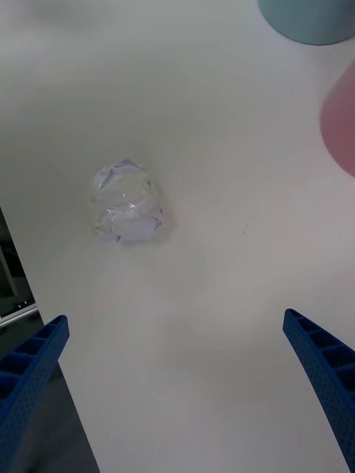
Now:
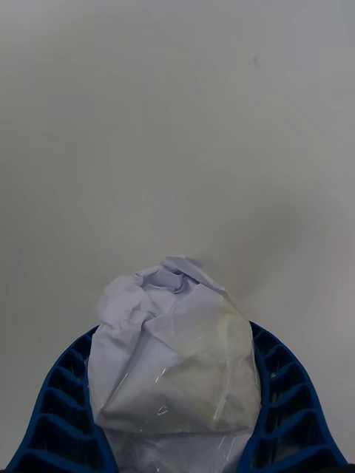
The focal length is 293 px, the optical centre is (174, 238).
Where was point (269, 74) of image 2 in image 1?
[170, 96]
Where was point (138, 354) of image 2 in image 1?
[110, 179]
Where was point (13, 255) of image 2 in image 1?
[54, 179]
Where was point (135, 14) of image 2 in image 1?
[110, 72]
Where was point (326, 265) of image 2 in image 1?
[198, 176]
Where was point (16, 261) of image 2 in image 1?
[55, 182]
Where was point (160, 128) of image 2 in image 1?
[122, 121]
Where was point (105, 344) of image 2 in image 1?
[99, 179]
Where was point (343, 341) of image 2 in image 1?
[207, 209]
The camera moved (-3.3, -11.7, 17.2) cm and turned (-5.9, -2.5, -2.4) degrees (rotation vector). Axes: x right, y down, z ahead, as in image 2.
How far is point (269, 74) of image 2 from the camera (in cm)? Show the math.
Match in image 1: (170, 96)
Lens distortion: too large to triangulate
Depth by eye ~ 15.4 cm
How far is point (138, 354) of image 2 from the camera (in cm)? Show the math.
Match in image 1: (110, 179)
Lens distortion: small
With the camera's turn undone = (110, 179) rotated by (5.9, 2.5, 2.4) degrees = (125, 145)
Shift in y = 145 - 354 = -209 px
Pixels from centre = 145 - 238 = -93 px
Depth = (focal length * move down - pixels from centre * move ahead) / shift = (293 * (-11.7) - (-93) * 17.2) / (-209) = (-3428.1 - (-1599.6)) / (-209) = -1828.5 / (-209) = 8.7 cm
